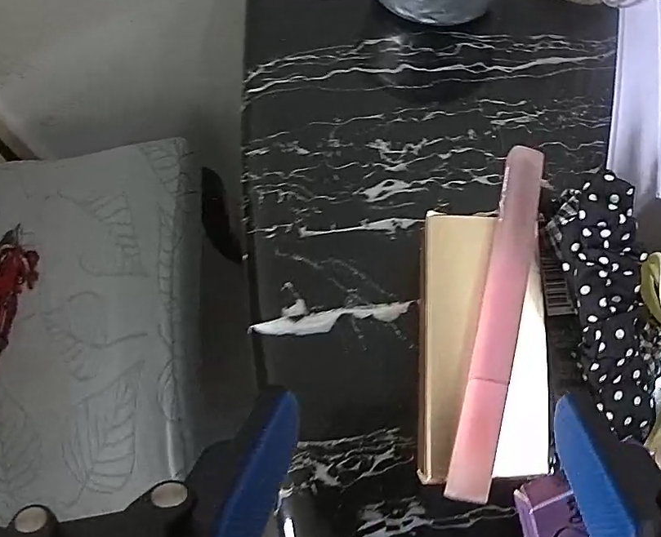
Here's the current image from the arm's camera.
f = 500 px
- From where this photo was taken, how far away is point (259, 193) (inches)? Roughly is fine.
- 9 inches or so.
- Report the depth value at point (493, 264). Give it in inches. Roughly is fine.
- It's about 7 inches away.
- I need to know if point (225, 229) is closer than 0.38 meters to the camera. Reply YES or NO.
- NO
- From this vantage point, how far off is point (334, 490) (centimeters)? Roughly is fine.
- It's about 19 centimeters away.
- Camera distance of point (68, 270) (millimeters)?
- 549 millimeters from the camera.
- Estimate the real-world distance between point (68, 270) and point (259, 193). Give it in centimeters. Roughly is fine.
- approx 42 centimeters
